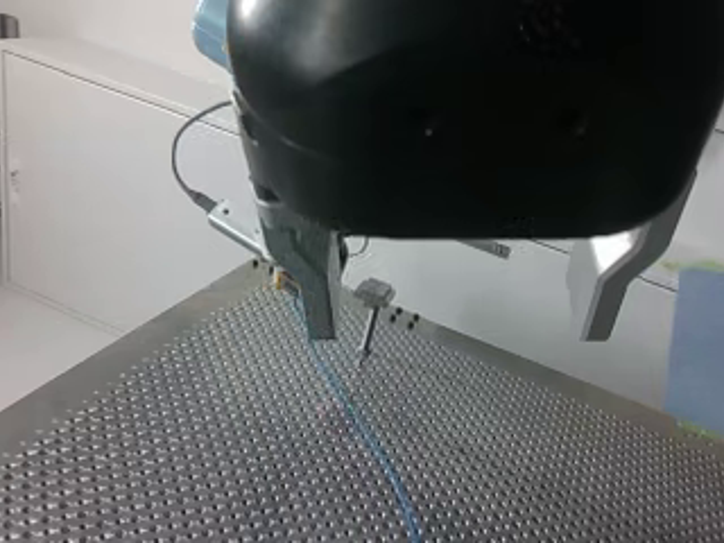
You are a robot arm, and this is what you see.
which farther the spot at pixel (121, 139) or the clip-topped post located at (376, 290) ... The spot at pixel (121, 139).
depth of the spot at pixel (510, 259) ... 55.8 inches.
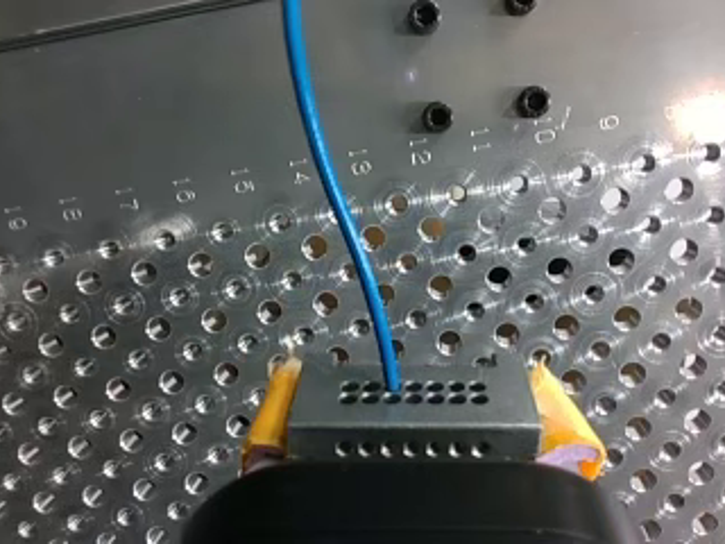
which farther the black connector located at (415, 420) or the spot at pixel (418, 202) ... The spot at pixel (418, 202).
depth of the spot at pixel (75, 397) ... 10.0 inches.
